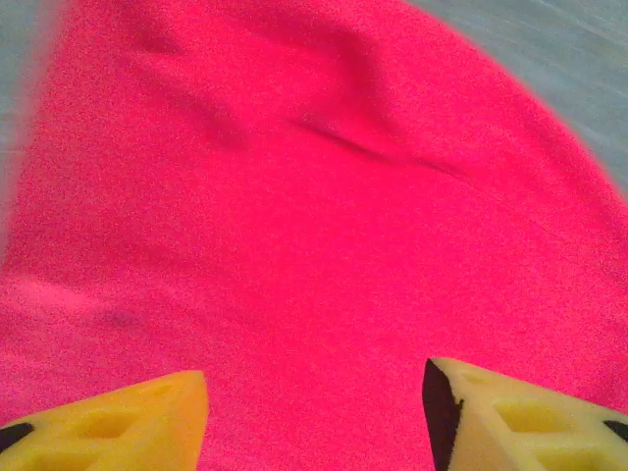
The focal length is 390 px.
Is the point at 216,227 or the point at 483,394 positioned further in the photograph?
the point at 216,227

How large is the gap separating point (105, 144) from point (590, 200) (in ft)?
1.029

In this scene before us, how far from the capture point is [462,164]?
239 mm

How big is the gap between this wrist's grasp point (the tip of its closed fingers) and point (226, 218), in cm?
11.5

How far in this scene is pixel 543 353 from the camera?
0.890 ft

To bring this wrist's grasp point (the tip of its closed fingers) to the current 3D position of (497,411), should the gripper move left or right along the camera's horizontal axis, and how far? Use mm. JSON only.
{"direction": "right", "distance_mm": 32}

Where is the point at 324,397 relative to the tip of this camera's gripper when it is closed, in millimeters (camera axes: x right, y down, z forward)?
(7, 55, 121)

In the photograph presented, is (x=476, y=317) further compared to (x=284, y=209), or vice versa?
(x=476, y=317)

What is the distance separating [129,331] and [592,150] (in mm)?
324

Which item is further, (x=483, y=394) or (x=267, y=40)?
(x=267, y=40)

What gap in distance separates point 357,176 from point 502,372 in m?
0.169

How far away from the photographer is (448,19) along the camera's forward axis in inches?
9.03

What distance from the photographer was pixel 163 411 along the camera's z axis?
0.070 m

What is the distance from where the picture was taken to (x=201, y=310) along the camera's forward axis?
18.9cm

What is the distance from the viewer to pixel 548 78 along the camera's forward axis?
0.851 ft

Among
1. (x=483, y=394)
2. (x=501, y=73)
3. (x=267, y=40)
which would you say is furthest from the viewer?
(x=501, y=73)

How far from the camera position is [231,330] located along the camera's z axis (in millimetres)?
195

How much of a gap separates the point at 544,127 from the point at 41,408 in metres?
0.327

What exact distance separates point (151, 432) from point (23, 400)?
144 mm

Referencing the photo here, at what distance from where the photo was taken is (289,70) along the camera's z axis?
7.82 inches

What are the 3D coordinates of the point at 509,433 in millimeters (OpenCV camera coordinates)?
(31, 30, 59)

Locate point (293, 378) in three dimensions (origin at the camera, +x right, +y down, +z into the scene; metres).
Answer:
(-0.008, 0.076, 0.207)

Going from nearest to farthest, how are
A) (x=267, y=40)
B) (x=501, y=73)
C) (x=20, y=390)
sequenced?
(x=20, y=390) < (x=267, y=40) < (x=501, y=73)

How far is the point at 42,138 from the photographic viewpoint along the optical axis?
163 millimetres

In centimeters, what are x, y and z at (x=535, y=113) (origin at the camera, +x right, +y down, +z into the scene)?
(15.1, -8.2, 25.5)

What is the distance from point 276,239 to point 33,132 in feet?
0.380

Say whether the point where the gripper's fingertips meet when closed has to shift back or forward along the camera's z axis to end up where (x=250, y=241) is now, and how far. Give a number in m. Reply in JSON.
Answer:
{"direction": "forward", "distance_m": 0.102}
